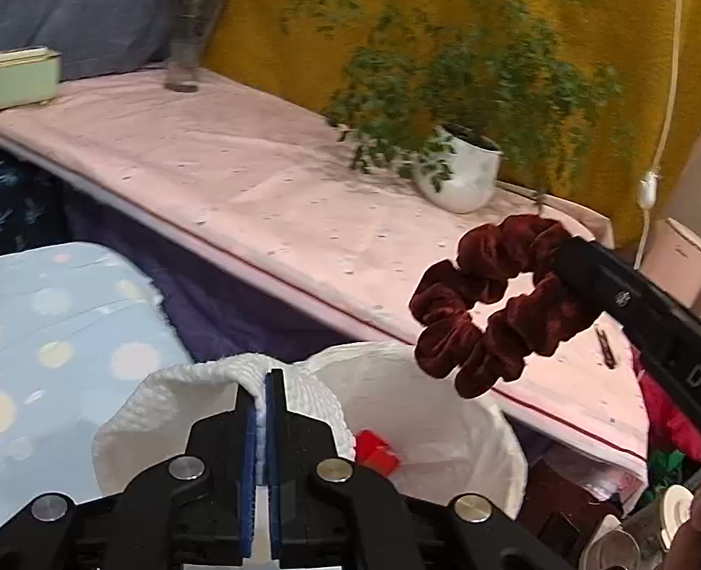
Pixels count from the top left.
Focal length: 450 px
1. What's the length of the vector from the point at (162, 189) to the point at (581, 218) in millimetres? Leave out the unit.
905
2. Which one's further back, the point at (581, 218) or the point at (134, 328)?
point at (581, 218)
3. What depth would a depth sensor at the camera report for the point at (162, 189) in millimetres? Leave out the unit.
555
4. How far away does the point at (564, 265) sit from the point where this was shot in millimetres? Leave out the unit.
163
